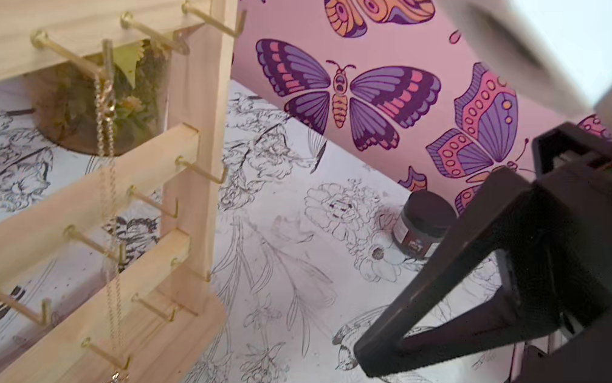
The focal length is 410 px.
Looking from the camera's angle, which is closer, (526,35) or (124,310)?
(526,35)

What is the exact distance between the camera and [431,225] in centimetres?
50.2

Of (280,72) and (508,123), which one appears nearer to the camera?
(508,123)

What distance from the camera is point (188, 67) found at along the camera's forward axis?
26.5 cm

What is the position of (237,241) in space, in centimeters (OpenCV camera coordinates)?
(-7.6, 5.5, 47.5)

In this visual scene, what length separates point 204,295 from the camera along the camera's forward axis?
1.207ft

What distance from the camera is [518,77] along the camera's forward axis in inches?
2.98

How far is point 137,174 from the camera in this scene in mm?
245

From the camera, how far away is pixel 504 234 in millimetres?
126

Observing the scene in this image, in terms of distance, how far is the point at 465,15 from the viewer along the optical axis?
79 mm

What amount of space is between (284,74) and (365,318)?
45.5 centimetres

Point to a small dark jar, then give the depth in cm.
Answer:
(423, 222), 50.5 cm

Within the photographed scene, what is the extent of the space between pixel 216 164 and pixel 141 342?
16.1cm

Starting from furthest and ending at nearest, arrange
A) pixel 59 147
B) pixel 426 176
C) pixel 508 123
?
1. pixel 426 176
2. pixel 508 123
3. pixel 59 147

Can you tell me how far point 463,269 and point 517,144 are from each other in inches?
20.88

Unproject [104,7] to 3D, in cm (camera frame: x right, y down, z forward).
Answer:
(-8.0, -6.8, 18.3)

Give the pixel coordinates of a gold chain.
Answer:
[111,179]

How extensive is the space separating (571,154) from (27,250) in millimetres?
224

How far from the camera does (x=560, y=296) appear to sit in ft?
0.453
